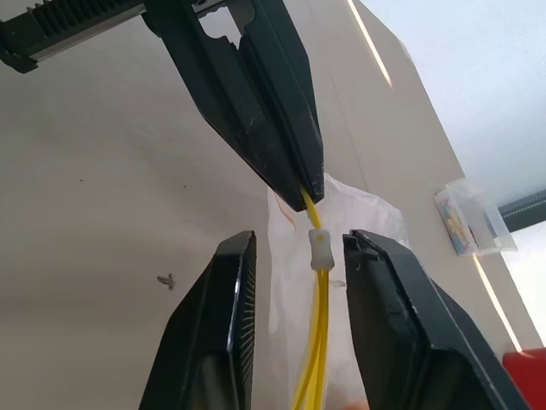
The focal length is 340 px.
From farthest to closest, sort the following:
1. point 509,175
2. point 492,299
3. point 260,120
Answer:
point 509,175 > point 492,299 > point 260,120

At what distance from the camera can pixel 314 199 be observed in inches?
4.02

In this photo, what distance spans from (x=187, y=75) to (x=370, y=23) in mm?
758

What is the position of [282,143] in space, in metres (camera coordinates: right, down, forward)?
(0.003, -0.017, 0.094)

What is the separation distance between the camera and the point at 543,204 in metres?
0.782

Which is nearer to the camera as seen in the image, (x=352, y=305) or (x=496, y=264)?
(x=352, y=305)

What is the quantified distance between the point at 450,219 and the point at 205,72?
18.40 inches

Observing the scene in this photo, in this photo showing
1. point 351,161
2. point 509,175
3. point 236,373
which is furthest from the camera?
point 509,175

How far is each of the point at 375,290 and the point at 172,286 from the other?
0.371ft

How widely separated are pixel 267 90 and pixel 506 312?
0.573 m

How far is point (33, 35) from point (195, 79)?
2.28 inches

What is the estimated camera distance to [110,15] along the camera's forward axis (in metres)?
0.102

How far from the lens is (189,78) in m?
0.090

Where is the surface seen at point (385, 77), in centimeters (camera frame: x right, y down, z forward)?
(20.4, -23.2, 61.2)

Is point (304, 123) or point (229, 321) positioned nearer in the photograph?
point (229, 321)

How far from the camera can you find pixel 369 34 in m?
0.676

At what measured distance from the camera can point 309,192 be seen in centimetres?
9.9

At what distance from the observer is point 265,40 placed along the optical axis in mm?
91

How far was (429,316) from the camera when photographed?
0.060 m

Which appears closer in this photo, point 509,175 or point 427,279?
point 427,279

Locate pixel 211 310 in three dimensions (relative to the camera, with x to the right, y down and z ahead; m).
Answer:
(-0.012, 0.020, 0.065)

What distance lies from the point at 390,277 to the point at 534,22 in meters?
1.020

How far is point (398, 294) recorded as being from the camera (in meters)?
0.065
